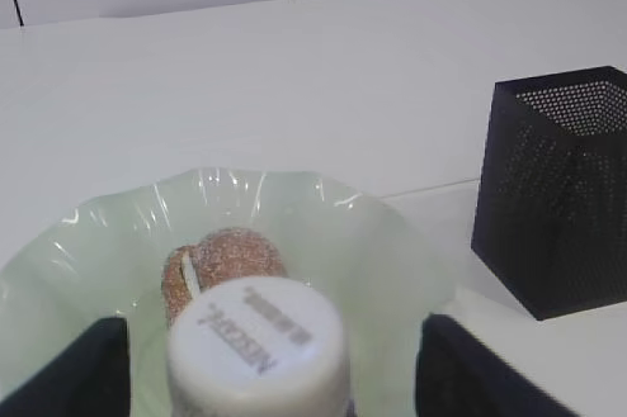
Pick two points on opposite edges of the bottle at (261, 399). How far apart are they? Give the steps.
Real size ≈ 2.9 cm
Edge pixels: (172, 401), (351, 398)
Apparent size = √((351 − 172)² + (401 − 398)²) = 179 px
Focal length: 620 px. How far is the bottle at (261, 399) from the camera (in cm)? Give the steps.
Depth = focal length × real size / apparent size = 620 × 2.9 / 179 = 10.0 cm
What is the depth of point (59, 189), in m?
0.489
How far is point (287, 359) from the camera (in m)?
0.097
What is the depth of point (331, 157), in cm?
50.7
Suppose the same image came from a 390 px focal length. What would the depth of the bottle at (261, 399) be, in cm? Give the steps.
Depth = focal length × real size / apparent size = 390 × 2.9 / 179 = 6.3 cm
